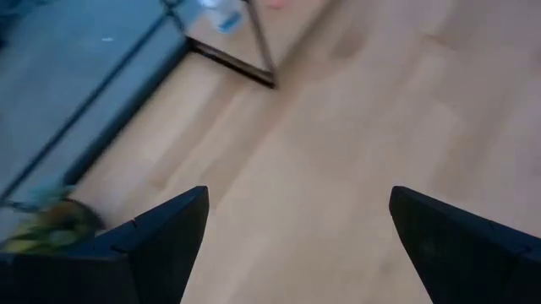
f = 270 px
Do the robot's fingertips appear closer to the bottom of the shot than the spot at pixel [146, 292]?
No.
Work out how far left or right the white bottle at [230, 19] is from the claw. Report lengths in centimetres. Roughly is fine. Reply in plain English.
Measured left/right from the fingertips, the white bottle at [230, 19] sits 8cm left.
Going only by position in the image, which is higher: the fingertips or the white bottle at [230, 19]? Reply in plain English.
The white bottle at [230, 19] is higher in the image.
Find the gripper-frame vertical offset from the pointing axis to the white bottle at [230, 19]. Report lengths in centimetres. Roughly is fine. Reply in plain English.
The gripper's vertical error to the white bottle at [230, 19], expressed in its own frame, is 11cm up.
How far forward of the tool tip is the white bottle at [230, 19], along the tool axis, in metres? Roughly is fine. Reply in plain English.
In the gripper's forward direction, the gap from the tips to the white bottle at [230, 19] measures 0.42m.
